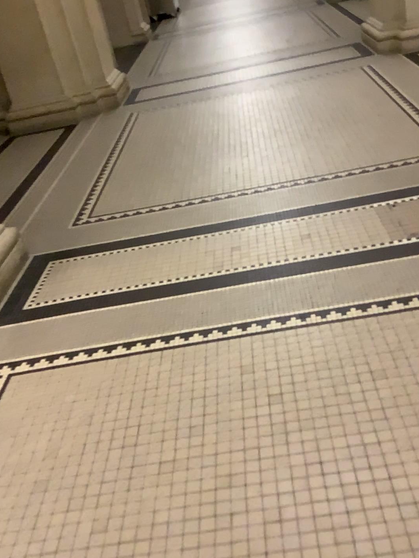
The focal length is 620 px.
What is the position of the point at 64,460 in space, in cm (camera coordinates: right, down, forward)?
(-46, 58, 203)

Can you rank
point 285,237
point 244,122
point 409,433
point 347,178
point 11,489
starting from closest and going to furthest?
1. point 409,433
2. point 11,489
3. point 285,237
4. point 347,178
5. point 244,122

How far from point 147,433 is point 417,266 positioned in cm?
132

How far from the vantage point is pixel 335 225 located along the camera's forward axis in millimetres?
3083

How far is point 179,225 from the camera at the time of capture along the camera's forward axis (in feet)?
11.4

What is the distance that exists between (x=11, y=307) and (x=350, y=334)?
163cm

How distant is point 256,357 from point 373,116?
277 centimetres

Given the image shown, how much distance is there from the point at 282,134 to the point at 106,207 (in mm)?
1453

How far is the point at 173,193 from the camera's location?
3918 mm

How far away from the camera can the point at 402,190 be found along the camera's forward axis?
129 inches

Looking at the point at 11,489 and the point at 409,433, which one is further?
the point at 11,489

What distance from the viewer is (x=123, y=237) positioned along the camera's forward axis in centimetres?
346

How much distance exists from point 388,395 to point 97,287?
61.5 inches

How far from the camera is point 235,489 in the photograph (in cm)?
178

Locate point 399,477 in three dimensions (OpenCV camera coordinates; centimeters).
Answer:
(52, 54, 169)

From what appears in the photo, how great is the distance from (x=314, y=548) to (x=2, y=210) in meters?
3.42

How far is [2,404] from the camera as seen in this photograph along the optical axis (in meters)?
2.35

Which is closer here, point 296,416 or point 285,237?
point 296,416

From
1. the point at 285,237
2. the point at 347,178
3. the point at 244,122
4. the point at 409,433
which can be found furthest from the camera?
the point at 244,122

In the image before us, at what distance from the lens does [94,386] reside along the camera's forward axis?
2.34 meters

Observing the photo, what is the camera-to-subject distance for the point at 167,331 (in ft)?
8.39

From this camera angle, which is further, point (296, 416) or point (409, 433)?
point (296, 416)

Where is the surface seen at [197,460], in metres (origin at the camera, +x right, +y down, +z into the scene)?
(-0.04, 0.55, 1.91)
